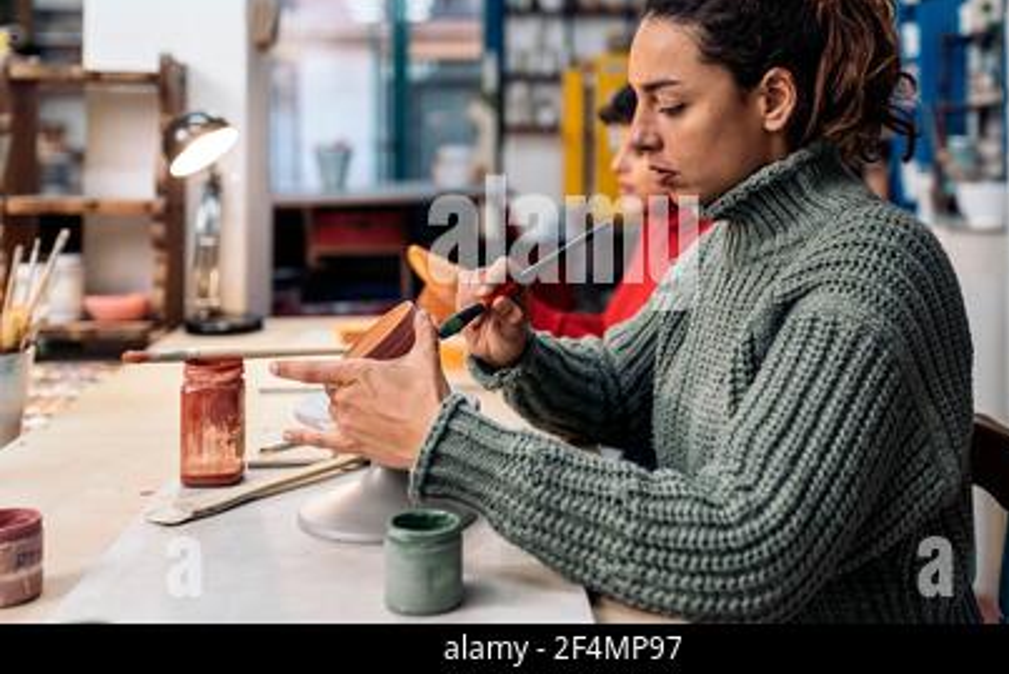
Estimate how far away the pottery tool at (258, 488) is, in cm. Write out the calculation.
Edges: (150, 522), (362, 460)
Actual size across the view ≈ 22.1 cm
Apparent size = √((362 − 150)² + (522 − 460)²) = 221 px
Focal length ≈ 1120 px
Distance = focal length × actual size / apparent size = 1120 × 22.1 / 221 = 112.0 cm
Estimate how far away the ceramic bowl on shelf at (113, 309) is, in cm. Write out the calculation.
Edges: (83, 309), (150, 306)
Actual size across the view ≈ 13.5 cm
Apparent size = √((150 − 83)² + (309 − 306)²) = 67 px
Distance = focal length × actual size / apparent size = 1120 × 13.5 / 67 = 225.7 cm
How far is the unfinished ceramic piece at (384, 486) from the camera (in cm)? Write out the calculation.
Edges: (406, 301), (332, 541)
Actual size across the view ≈ 23.1 cm
Apparent size = √((406 − 332)² + (541 − 301)²) = 251 px
Distance = focal length × actual size / apparent size = 1120 × 23.1 / 251 = 103.1 cm
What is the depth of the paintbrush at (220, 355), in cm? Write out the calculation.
Edges: (121, 357), (345, 353)
Actual size across the view ≈ 26.5 cm
Apparent size = √((345 − 121)² + (357 − 353)²) = 224 px
Distance = focal length × actual size / apparent size = 1120 × 26.5 / 224 = 132.5 cm
